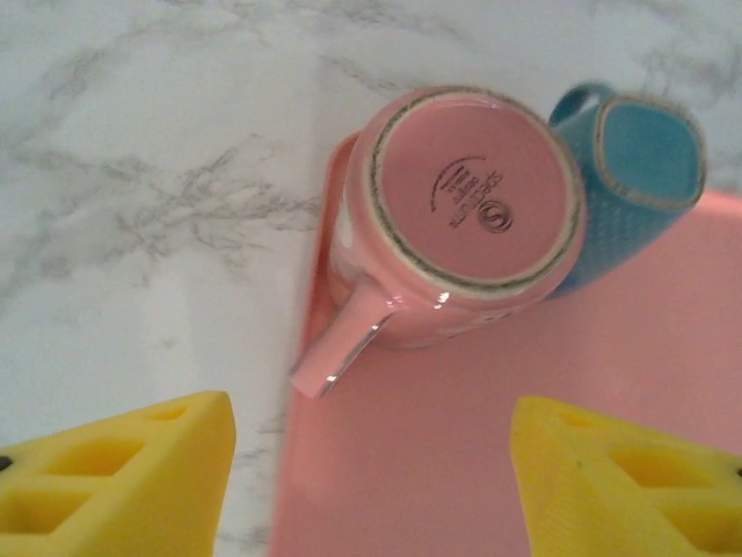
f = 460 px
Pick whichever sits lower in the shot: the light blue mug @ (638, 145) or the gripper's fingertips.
the gripper's fingertips
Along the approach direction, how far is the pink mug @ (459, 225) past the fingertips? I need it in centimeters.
7.0 cm
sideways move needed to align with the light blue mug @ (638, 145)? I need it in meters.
right by 0.105 m
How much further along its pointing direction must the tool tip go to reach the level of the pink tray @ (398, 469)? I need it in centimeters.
8.7 cm
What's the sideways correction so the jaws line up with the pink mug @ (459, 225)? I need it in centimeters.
right by 2.7 cm
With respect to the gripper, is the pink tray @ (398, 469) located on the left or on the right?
right
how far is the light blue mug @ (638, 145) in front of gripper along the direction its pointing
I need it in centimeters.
11.7 cm
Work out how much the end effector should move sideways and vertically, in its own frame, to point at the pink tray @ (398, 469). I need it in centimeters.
right by 1.2 cm; down by 13.0 cm
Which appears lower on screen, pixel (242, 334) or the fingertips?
the fingertips
